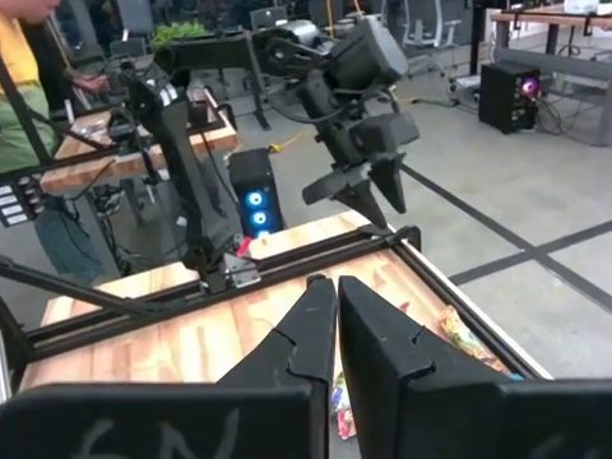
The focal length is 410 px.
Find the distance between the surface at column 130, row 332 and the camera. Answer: Maybe 77.4 centimetres.
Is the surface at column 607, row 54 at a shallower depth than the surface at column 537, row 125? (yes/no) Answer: Yes
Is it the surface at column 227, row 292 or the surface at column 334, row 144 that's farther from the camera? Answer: Farther: the surface at column 227, row 292
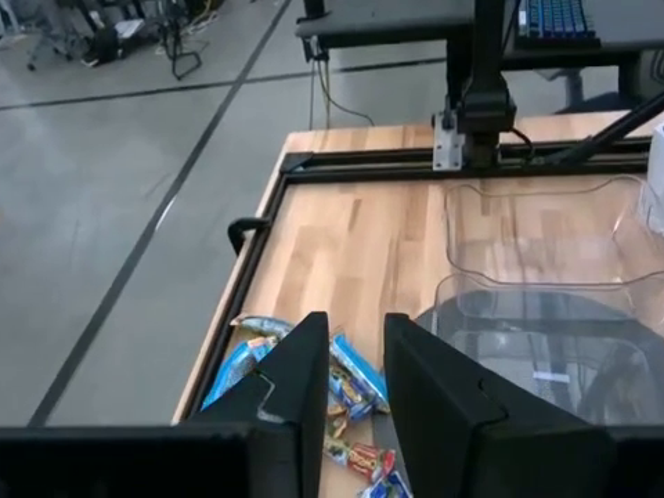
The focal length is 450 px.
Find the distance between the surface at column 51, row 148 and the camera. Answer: Maybe 298.5 centimetres.
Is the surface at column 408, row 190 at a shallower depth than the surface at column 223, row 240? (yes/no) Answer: Yes
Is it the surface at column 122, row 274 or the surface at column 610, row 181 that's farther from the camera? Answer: Farther: the surface at column 122, row 274
